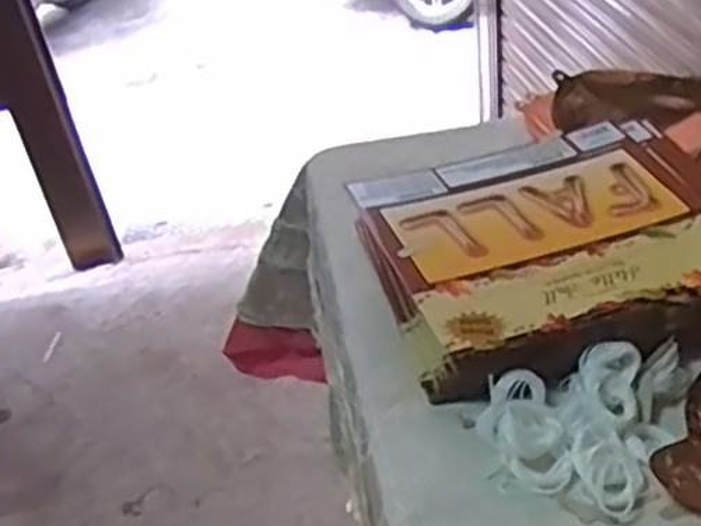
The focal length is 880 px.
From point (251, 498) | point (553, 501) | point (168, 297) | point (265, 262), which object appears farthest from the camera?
point (168, 297)

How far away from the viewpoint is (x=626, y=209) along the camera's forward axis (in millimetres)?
519

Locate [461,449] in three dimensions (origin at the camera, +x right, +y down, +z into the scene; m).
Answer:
(0.056, 0.095, 0.443)

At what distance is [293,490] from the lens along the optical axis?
4.574 ft

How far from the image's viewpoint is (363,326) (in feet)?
1.682

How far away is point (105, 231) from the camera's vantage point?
1.910 m

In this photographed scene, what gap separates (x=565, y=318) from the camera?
1.476ft

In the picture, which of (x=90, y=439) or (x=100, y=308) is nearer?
(x=90, y=439)

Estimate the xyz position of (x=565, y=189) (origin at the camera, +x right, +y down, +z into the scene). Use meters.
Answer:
(0.132, -0.045, 0.538)

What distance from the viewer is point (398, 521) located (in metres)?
0.410

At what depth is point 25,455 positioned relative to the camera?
4.836ft

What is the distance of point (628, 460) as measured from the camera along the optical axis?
0.420m

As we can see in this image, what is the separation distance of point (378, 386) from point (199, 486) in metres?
0.996

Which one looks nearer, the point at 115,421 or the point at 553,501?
the point at 553,501

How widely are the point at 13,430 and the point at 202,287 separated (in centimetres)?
44.0

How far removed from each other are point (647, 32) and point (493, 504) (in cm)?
141.8

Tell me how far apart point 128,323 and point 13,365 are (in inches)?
8.76

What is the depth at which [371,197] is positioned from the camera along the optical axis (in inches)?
21.20

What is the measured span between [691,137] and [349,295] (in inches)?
10.81

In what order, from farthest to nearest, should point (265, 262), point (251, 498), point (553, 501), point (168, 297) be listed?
point (168, 297) > point (251, 498) > point (265, 262) > point (553, 501)

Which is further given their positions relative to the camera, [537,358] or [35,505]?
[35,505]

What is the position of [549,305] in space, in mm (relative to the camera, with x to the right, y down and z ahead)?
(104, 22, 457)

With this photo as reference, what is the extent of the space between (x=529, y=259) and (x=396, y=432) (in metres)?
0.124
